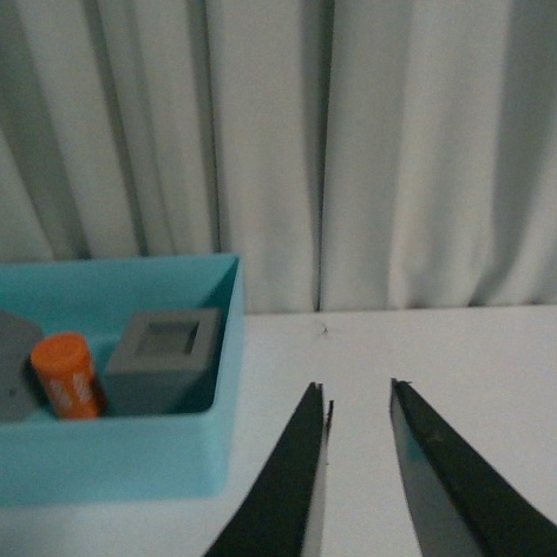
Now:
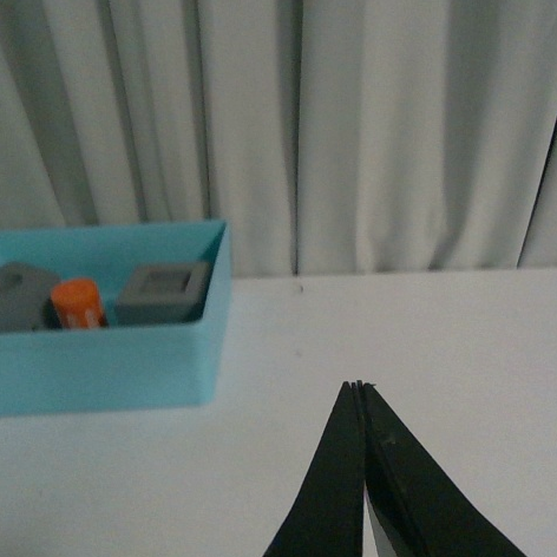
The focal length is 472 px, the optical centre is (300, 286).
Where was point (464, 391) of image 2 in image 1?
[532, 475]
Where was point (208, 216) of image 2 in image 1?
[217, 245]
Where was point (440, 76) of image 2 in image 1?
[499, 84]
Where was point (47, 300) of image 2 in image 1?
[27, 361]
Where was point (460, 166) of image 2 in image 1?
[515, 190]
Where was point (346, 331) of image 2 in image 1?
[381, 387]
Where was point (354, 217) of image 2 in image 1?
[388, 249]
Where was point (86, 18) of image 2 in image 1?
[68, 16]
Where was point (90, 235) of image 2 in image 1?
[80, 271]
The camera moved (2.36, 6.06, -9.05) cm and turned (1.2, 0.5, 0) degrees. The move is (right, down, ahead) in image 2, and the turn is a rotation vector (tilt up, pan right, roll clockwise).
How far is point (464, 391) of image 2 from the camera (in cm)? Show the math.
In image 1: (532, 475)
Lens distortion: small
Corrected for the turn = (532, 475) rotated by (-1.2, -0.5, 0) degrees = (529, 486)
Shift in y = 486 - 391 = 95 px
Pixels from centre = 486 - 286 = 200 px
Depth = (focal length * move down - pixels from centre * move ahead) / shift = (472 * 6.06 - 200 * (-9.05)) / 95 = (2860.32 - (-1810)) / 95 = 4670.32 / 95 = 49.2 cm
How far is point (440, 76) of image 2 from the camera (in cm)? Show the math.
In image 1: (499, 84)
Lens distortion: small
Corrected for the turn = (499, 84) rotated by (-1.2, -0.5, 0) degrees = (492, 96)
Shift in x = 492 - 440 = 52 px
Pixels from centre = 492 - 300 = 192 px
Depth = (focal length * move right - pixels from centre * move ahead) / shift = (472 * 2.36 - 192 * (-9.05)) / 52 = (1113.92 - (-1737.6)) / 52 = 2851.52 / 52 = 54.8 cm
